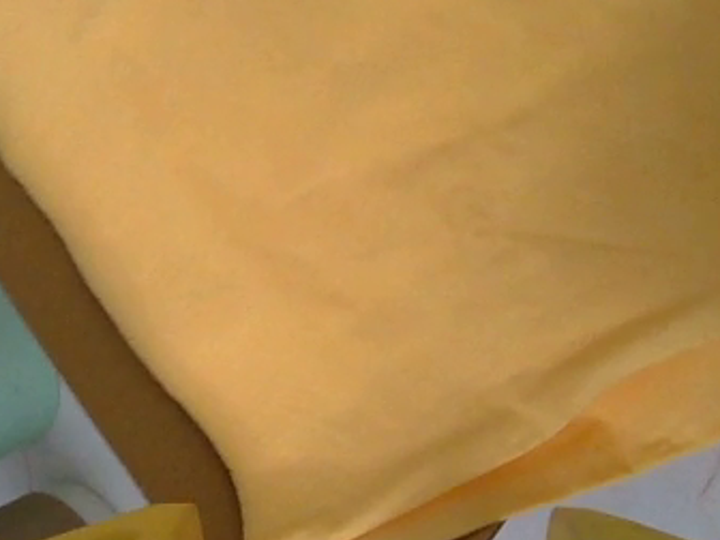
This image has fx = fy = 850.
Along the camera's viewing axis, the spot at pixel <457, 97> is 12 cm out.
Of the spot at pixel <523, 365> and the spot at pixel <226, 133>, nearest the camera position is the spot at pixel <523, 365>.
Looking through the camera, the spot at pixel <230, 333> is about 17 cm away.
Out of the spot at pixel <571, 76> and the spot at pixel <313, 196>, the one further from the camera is the spot at pixel <313, 196>.
